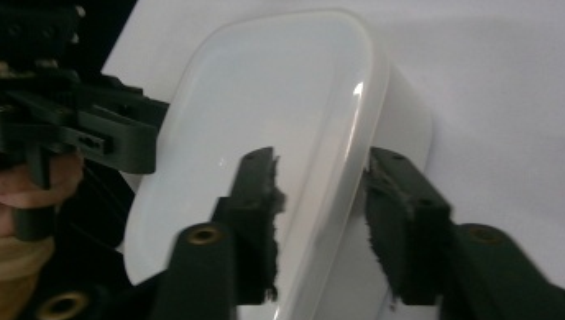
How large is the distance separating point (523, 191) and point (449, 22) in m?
0.084

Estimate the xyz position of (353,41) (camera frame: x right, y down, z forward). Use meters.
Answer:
(0.022, -0.037, 0.110)

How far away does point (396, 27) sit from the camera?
181 mm

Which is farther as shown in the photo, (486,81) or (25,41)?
(25,41)

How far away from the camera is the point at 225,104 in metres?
0.148

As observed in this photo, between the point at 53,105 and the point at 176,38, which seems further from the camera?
the point at 176,38

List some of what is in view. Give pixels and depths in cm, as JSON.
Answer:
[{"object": "box", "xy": [273, 117], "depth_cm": 12.7}]

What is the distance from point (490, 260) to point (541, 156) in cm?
8.4

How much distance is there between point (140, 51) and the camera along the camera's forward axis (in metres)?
0.401

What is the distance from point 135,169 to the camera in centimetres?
16.4

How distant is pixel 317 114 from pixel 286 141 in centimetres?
1.4

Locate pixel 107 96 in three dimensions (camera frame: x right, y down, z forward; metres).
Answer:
(-0.102, -0.038, 0.210)

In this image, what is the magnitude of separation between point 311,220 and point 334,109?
35 mm

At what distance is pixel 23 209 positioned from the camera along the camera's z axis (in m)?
0.214

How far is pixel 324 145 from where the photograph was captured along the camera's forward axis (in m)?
0.108

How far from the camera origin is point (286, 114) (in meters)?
0.123

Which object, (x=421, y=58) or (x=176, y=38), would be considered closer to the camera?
(x=421, y=58)

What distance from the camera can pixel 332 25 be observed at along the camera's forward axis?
0.118 meters
